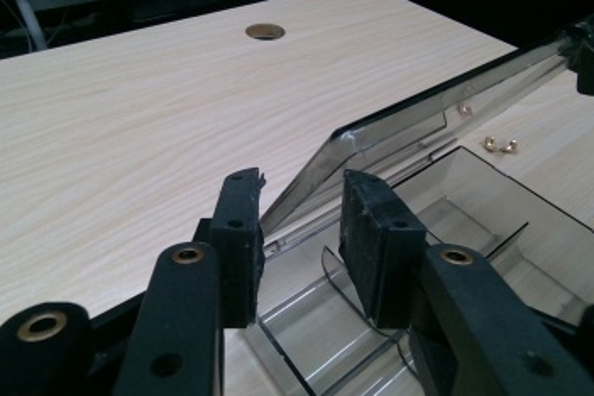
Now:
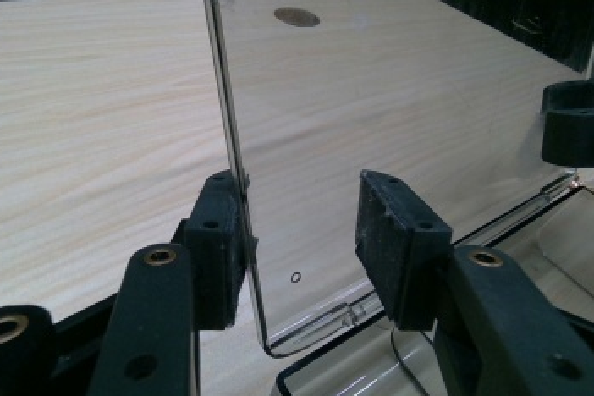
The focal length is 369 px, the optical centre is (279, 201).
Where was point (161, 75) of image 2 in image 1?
[156, 98]
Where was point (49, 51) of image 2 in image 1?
[70, 90]
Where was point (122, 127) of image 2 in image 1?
[130, 143]
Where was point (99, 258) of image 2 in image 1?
[123, 234]
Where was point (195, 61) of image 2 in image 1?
[182, 83]
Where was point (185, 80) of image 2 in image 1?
[175, 100]
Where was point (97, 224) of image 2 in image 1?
[119, 213]
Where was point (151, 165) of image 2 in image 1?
[154, 168]
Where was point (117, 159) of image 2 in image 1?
[129, 167]
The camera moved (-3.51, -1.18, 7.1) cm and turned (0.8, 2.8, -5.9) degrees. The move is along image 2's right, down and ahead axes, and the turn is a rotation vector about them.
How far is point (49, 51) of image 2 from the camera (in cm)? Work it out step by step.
In image 1: (70, 90)
Lens distortion: small
Corrected for the turn = (70, 90) rotated by (-0.8, -2.8, 5.9) degrees = (59, 70)
Shift in y = 70 − 51 = 19 px
Pixels from centre = 70 − 201 = -131 px
Depth = (focal length × move down − pixels from centre × move ahead) ÷ shift = (369 × (-1.18) − (-131) × 7.1) ÷ 19 = (-435.42 − (-930.1)) ÷ 19 = 494.68 ÷ 19 = 26.0 cm
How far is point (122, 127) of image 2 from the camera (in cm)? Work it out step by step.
In image 1: (130, 143)
Lens distortion: small
Corrected for the turn = (130, 143) rotated by (-0.8, -2.8, 5.9) degrees = (116, 131)
Shift in x = 116 − 122 = -6 px, too small to triangulate
Depth ≈ 22.6 cm
